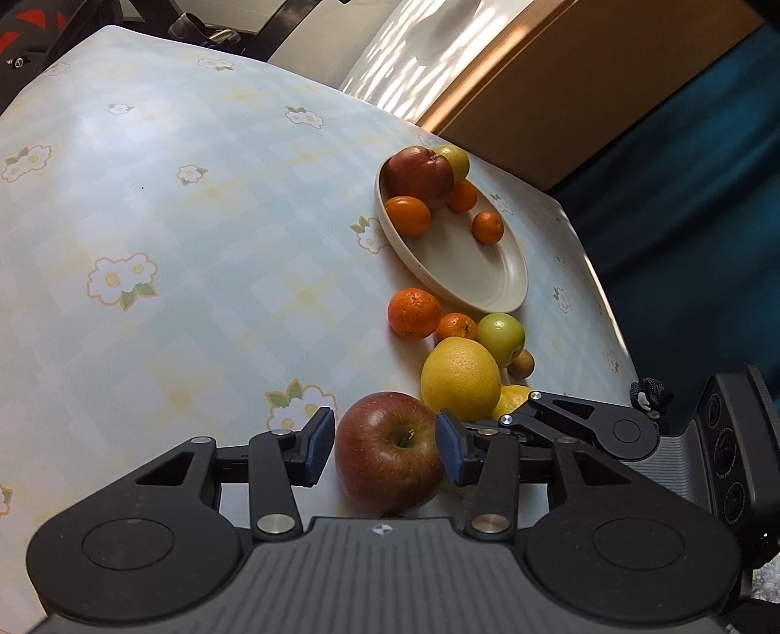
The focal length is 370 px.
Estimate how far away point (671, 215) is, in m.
0.535
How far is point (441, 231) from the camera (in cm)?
36.1
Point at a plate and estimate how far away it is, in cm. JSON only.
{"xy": [472, 273], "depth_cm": 35.9}
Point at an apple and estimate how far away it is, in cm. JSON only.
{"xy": [418, 172], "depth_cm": 30.5}
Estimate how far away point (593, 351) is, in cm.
46.4
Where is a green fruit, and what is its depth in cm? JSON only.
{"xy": [502, 333], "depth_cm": 28.2}
